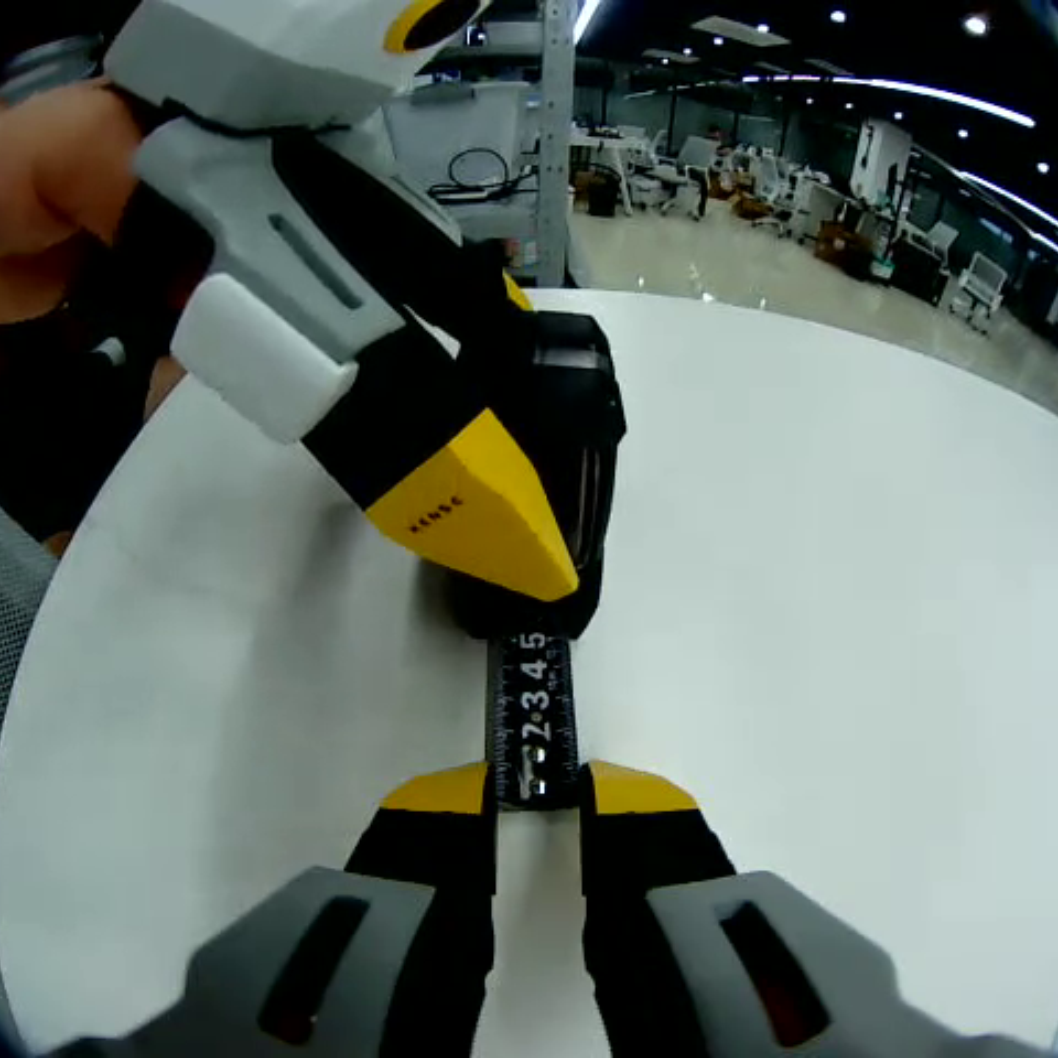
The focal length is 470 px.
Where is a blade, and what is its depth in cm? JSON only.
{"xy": [532, 699], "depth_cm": 12.6}
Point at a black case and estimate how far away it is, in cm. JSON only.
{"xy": [583, 422], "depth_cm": 11.0}
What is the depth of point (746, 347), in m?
0.29
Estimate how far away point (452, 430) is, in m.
0.08
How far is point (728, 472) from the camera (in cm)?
20.7
